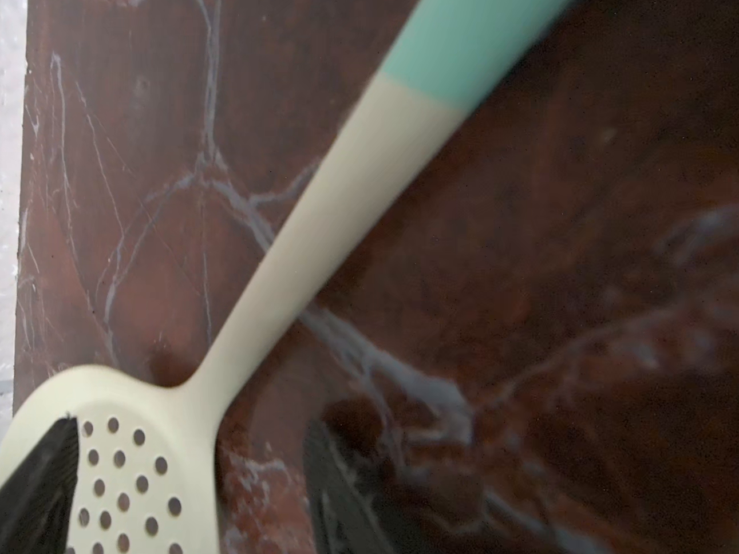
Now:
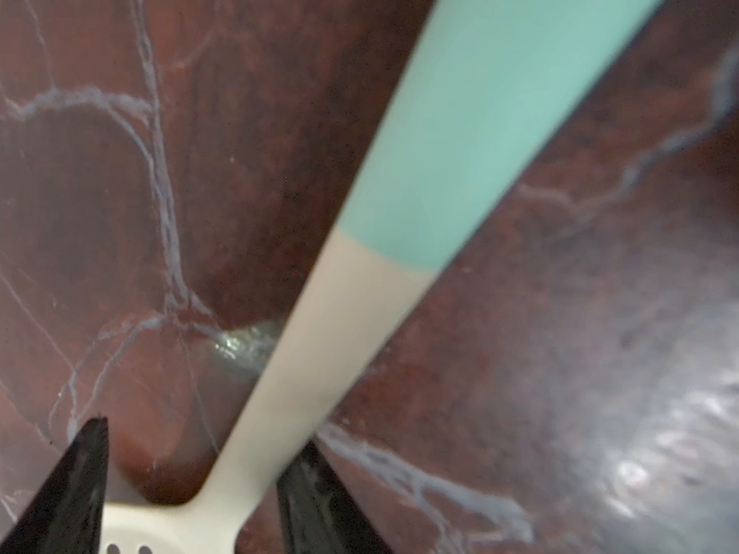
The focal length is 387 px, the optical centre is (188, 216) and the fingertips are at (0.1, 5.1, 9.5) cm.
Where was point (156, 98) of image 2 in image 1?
out of view
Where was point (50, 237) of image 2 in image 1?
[132, 106]
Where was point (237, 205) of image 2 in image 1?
[262, 60]
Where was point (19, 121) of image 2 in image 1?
[134, 6]
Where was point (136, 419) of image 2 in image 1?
[156, 285]
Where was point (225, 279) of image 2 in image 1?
[242, 132]
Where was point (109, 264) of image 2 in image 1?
[165, 128]
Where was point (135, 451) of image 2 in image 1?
[148, 321]
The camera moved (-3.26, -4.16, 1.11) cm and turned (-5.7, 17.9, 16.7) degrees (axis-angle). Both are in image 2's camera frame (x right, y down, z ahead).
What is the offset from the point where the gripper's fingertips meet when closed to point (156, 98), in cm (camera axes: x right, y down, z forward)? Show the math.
Same point in image 1: out of view, so can't triangulate
Depth ≈ 7.7 cm
Right of the camera ≈ -0.6 cm
Down from the camera ≈ -2.2 cm
Offset = (right, down, depth) - fingertips = (-0.6, -2.2, 7.7) - (0.1, 5.1, 9.5) = (-0.7, -7.3, -1.8) cm
Is that point where the fingertips would close? no
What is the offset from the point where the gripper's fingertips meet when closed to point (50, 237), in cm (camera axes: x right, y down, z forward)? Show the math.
Same point in image 1: (132, 106)
Lens distortion: small
With the camera's turn undone = (132, 106) rotated by (5.7, -17.9, -16.7) degrees = (-47, 91)
Parallax in y = 91 - 237 = -146 px
Pixels from centre = 91 - 216 = -125 px
Depth = (focal length · move down - pixels from centre · move ahead) / parallax = (387 · (-4.16) - (-125) · 1.11) / (-146) = (-1609.92 - (-138.75)) / (-146) = -1471.17 / (-146) = 10.1 cm
Right of the camera = (x - centre x) · depth / focal length = (50 - 188) · 10.1 / 387 = -3.6 cm
Down from the camera = (y - centre y) · depth / focal length = (237 - 216) · 10.1 / 387 = 0.5 cm
Offset = (right, down, depth) - fingertips = (-3.6, 0.5, 10.1) - (0.1, 5.1, 9.5) = (-3.7, -4.6, 0.6) cm
Is that point where the fingertips would close? no
